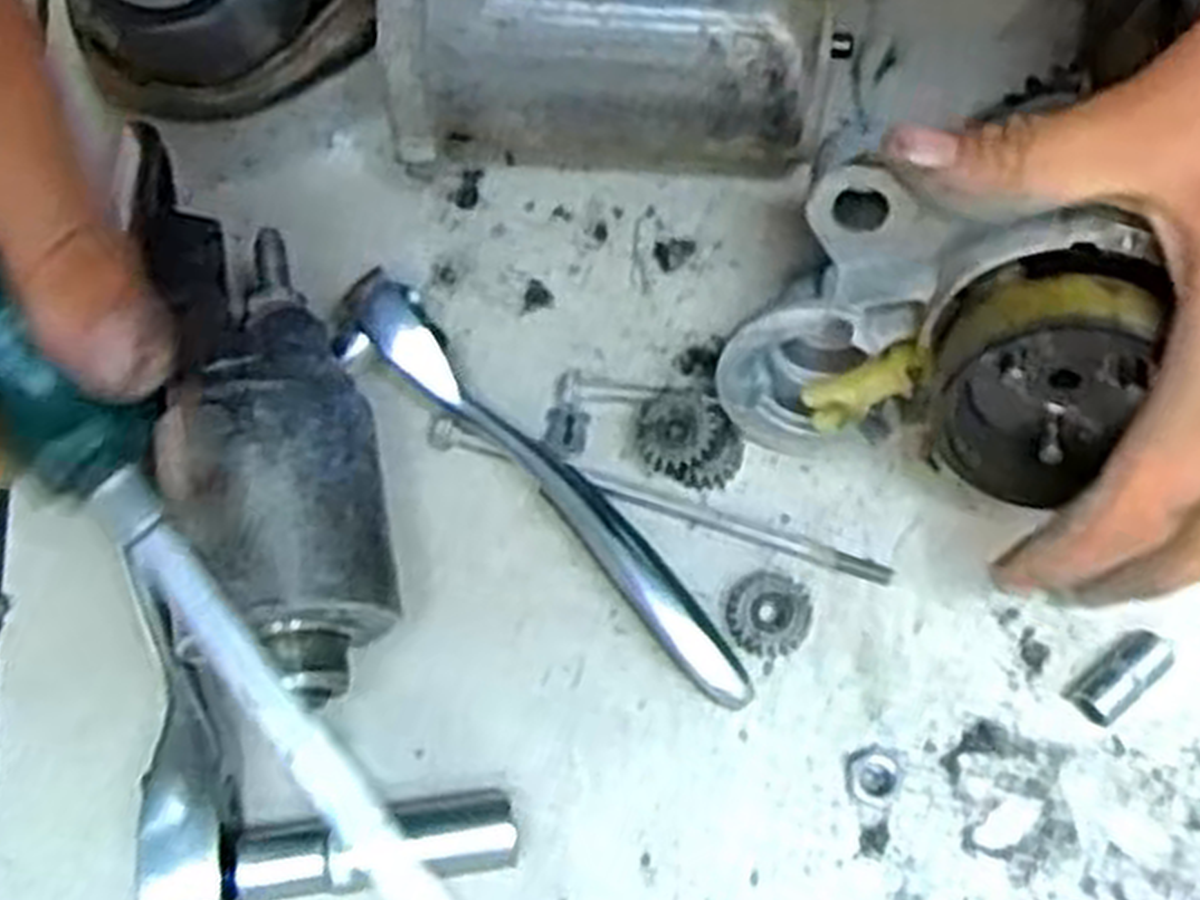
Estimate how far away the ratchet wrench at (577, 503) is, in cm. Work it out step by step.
Edge pixels: (346, 293), (750, 700)
Real span across the line of sight ≈ 14.8 cm
Apparent span = √((750 - 346)² + (700 - 293)²) = 573 px
Focal length ≈ 1370 px
Depth = focal length · real span / apparent span = 1370 · 14.8 / 573 = 35.4 cm
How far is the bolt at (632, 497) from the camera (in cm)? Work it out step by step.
Edge pixels: (429, 427), (893, 573)
Real span across the line of sight ≈ 12.9 cm
Apparent span = √((893 - 429)² + (573 - 427)²) = 486 px
Depth = focal length · real span / apparent span = 1370 · 12.9 / 486 = 36.4 cm
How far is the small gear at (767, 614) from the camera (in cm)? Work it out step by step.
Edge pixels: (723, 614), (813, 614)
Real span across the line of sight ≈ 2.3 cm
Apparent span = 813 - 723 = 90 px
Depth = focal length · real span / apparent span = 1370 · 2.3 / 90 = 35.0 cm
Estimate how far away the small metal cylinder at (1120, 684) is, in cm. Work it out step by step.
Edge pixels: (1081, 714), (1162, 636)
Real span across the line of sight ≈ 2.9 cm
Apparent span = √((1162 - 1081)² + (714 - 636)²) = 112 px
Depth = focal length · real span / apparent span = 1370 · 2.9 / 112 = 35.5 cm
